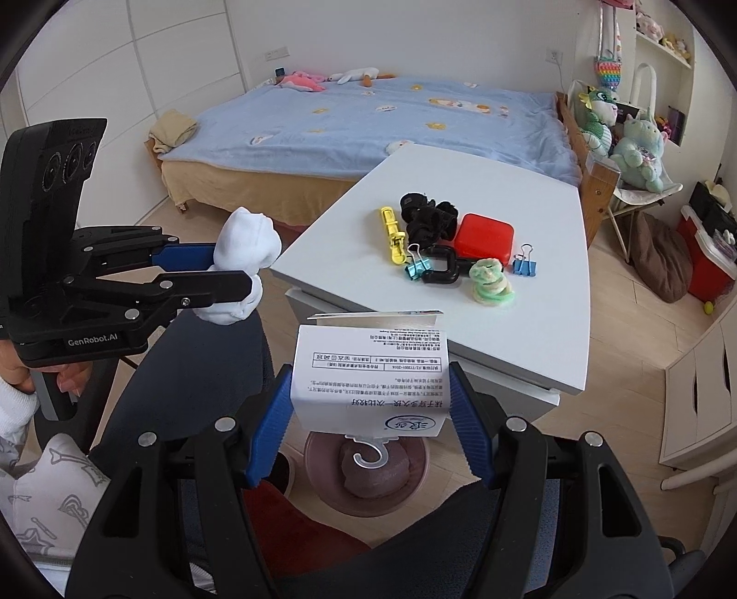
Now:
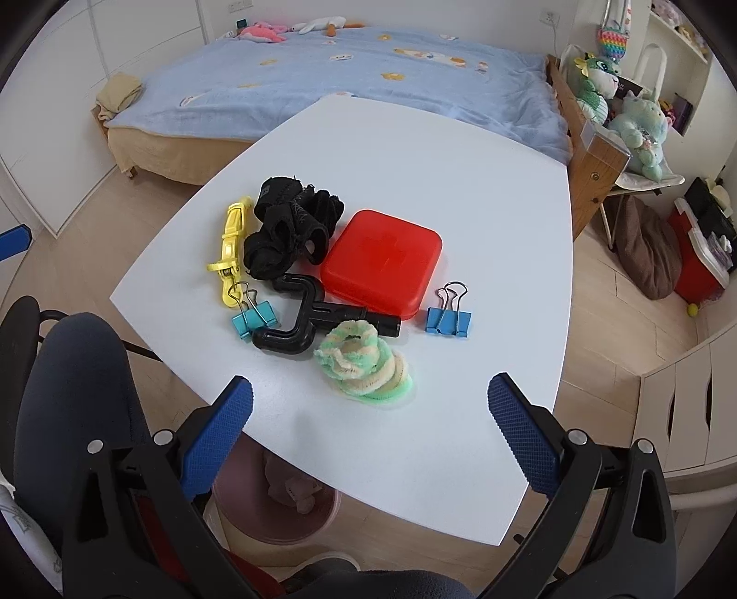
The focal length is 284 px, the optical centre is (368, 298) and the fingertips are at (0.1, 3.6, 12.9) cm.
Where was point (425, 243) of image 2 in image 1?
[506, 228]
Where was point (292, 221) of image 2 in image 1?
[439, 214]
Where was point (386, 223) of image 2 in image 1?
[483, 220]
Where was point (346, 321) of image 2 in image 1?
[480, 260]
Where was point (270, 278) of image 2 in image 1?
[424, 247]
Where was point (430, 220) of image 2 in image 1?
[502, 221]
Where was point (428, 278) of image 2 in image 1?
[511, 245]
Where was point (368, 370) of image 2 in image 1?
[498, 277]
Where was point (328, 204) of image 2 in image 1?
[451, 209]
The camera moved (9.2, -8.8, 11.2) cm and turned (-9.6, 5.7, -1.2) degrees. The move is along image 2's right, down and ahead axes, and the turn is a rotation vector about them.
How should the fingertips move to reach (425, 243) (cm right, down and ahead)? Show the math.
Match in image 1: (506, 228)
Lens distortion: too large to triangulate
Depth ≈ 16.9 cm
Right of the camera ≈ 3.5 cm
Down from the camera ≈ -3.4 cm
From the fingertips = (right, down, depth) − fingertips = (3.5, -3.4, 16.9) − (0.1, 3.6, 12.9) = (3.4, -7.0, 4.0) cm
Would the fingertips close on that exact spot? no
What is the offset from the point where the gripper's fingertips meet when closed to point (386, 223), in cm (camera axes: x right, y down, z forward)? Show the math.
Match in image 1: (483, 220)
Lens distortion: too large to triangulate
Depth ≈ 17.6 cm
Right of the camera ≈ 1.1 cm
Down from the camera ≈ -4.8 cm
From the fingertips = (right, down, depth) − fingertips = (1.1, -4.8, 17.6) − (0.1, 3.6, 12.9) = (1.0, -8.4, 4.7) cm
Would the fingertips close on that exact spot? no
